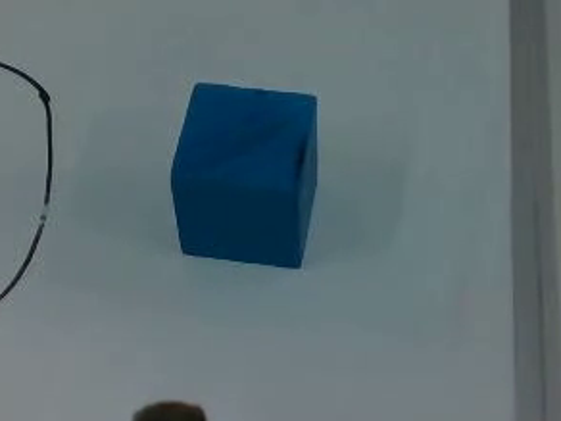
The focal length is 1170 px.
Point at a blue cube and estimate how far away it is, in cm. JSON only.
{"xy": [244, 173], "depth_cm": 43.0}
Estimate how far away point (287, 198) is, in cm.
42.9
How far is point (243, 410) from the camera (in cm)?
42.7
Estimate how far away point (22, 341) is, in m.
0.45
